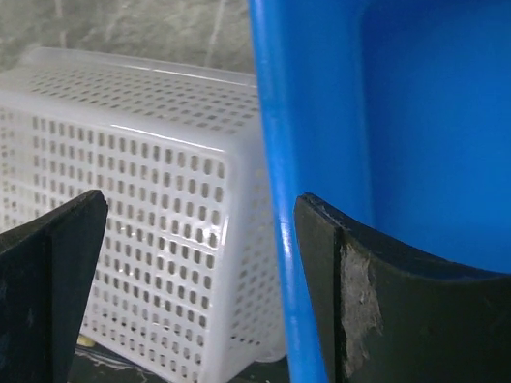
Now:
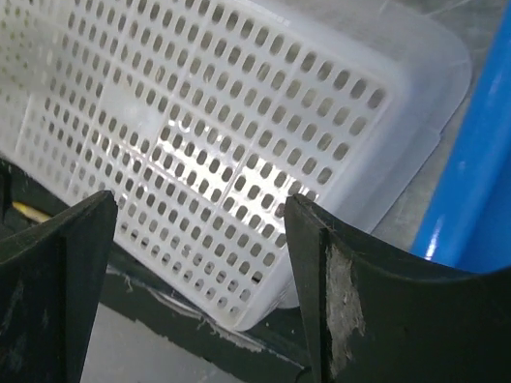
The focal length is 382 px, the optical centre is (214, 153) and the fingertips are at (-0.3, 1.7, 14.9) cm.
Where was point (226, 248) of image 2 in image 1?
[170, 320]
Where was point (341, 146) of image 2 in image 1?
[214, 213]
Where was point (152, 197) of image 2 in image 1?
[106, 293]
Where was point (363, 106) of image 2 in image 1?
[215, 178]
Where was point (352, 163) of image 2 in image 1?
[226, 224]
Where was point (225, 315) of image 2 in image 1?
out of view
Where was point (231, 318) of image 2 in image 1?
out of view
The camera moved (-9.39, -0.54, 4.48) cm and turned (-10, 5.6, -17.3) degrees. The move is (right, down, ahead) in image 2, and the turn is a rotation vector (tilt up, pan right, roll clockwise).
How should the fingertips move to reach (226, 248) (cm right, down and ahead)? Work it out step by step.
In image 1: (170, 320)
Lens distortion: small
Corrected for the turn = (170, 320) rotated by (10, -5.6, 17.3) degrees = (99, 224)
Shift in x = 99 - 226 = -127 px
Pixels from centre = 99 - 214 = -115 px
Depth = (focal length · move right - pixels from centre · move ahead) / shift = (382 · (-9.39) - (-115) · 4.48) / (-127) = (-3586.98 - (-515.2)) / (-127) = -3071.78 / (-127) = 24.2 cm
Right of the camera = (x - centre x) · depth / focal length = (226 - 214) · 24.2 / 382 = 0.8 cm
Down from the camera = (y - centre y) · depth / focal length = (248 - 153) · 24.2 / 382 = 6.0 cm
Offset = (right, down, depth) - fingertips = (0.8, 6.0, 24.2) - (-0.3, 1.7, 14.9) = (1.1, 4.3, 9.3) cm
Between the fingers? no
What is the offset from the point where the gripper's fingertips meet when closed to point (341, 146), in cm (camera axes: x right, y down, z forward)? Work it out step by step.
In image 1: (214, 213)
Lens distortion: small
Corrected for the turn = (214, 213) rotated by (10, -5.6, 17.3) degrees = (169, 139)
Shift in x = 169 - 341 = -172 px
Pixels from centre = 169 - 214 = -45 px
Depth = (focal length · move right - pixels from centre · move ahead) / shift = (382 · (-9.39) - (-45) · 4.48) / (-172) = (-3586.98 - (-201.6)) / (-172) = -3385.38 / (-172) = 19.7 cm
Right of the camera = (x - centre x) · depth / focal length = (341 - 214) · 19.7 / 382 = 6.5 cm
Down from the camera = (y - centre y) · depth / focal length = (146 - 153) · 19.7 / 382 = -0.4 cm
Offset = (right, down, depth) - fingertips = (6.5, -0.4, 19.7) - (-0.3, 1.7, 14.9) = (6.8, -2.1, 4.8) cm
Between the fingers? no
